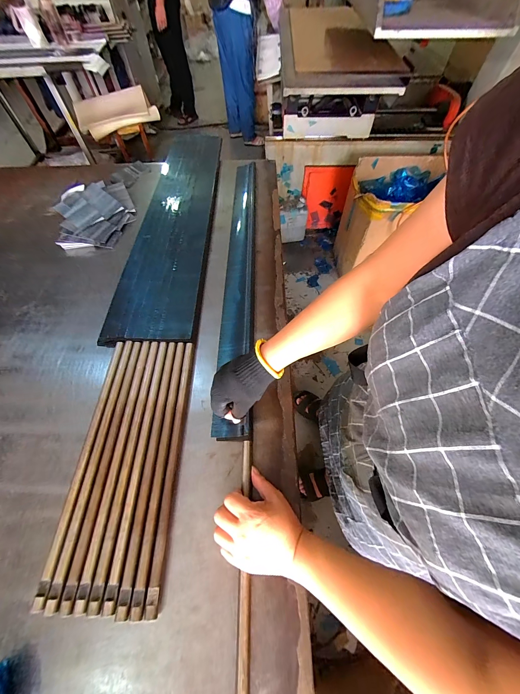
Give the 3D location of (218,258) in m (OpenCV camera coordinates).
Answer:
(-0.108, -0.229, 0.668)

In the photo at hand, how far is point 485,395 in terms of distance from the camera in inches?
6.24

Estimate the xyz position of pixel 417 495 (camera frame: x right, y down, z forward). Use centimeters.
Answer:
(11.7, 11.1, 19.1)

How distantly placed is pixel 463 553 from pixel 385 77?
5.490 feet

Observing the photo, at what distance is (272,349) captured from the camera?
1.237 ft

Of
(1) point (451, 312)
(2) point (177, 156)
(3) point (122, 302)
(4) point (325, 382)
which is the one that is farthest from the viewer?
(4) point (325, 382)

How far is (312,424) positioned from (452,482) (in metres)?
1.110

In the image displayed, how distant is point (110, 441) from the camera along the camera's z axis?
16.77 inches

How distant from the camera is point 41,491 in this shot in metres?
0.402

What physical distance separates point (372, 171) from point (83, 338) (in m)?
1.563

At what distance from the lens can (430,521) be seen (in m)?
0.183

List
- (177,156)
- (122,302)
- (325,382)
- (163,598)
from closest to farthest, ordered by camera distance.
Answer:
(163,598)
(122,302)
(177,156)
(325,382)

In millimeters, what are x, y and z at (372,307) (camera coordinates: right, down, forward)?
(148, -52, 337)

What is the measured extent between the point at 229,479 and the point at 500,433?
1.158 ft

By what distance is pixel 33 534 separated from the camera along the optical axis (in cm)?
37.4

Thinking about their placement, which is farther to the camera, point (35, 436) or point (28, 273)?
point (28, 273)

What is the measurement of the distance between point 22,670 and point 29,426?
1.028 feet

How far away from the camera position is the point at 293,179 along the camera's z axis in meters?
1.642

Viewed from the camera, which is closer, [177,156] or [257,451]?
[257,451]

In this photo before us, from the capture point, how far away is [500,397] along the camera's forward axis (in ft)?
0.489

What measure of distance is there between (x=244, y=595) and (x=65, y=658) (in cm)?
22.6

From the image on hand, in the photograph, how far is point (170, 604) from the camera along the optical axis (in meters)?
0.333

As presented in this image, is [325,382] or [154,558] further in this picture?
[325,382]
